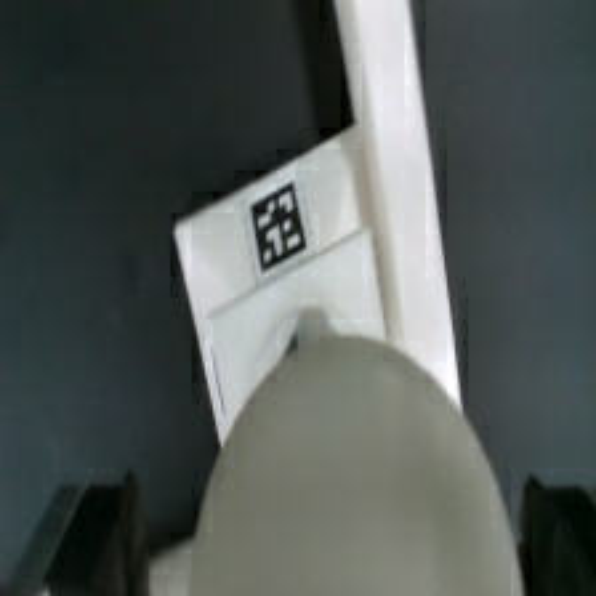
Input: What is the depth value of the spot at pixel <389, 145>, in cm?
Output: 16.4
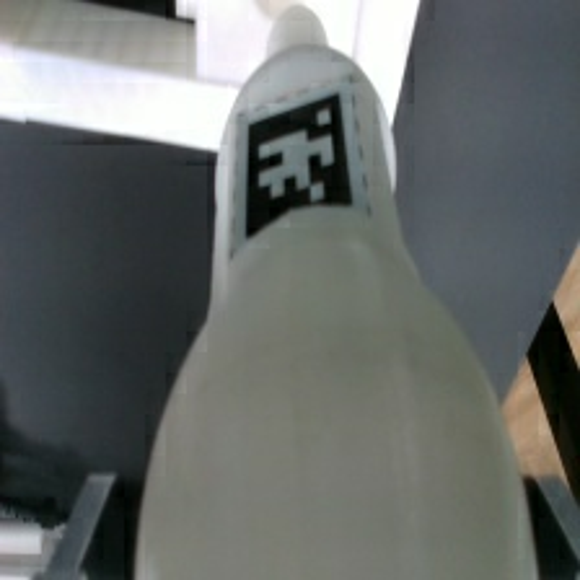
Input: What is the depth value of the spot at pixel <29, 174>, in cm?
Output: 23.6
